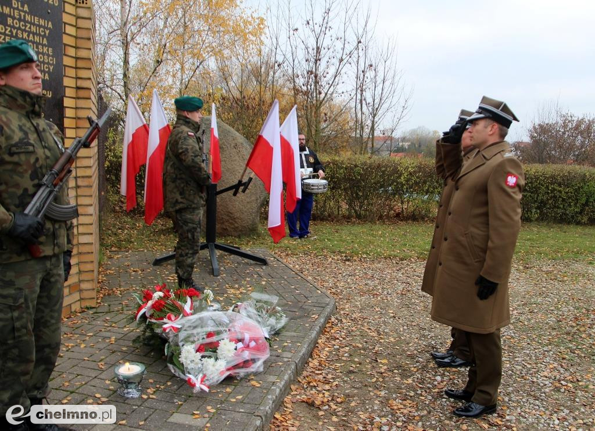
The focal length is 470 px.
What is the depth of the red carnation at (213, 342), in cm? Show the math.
Opposite edges: (211, 331), (211, 348)
Physical size ≈ 13.1 cm
Size in pixels = 348 − 331 = 17 px
Depth = focal length × physical size ÷ size in pixels = 470 × 13.1 ÷ 17 = 362.2 cm
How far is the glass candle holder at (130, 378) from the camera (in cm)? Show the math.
Opposite edges: (130, 362), (130, 398)
Physical size ≈ 24.4 cm
Size in pixels = 398 − 362 = 36 px
Depth = focal length × physical size ÷ size in pixels = 470 × 24.4 ÷ 36 = 318.6 cm
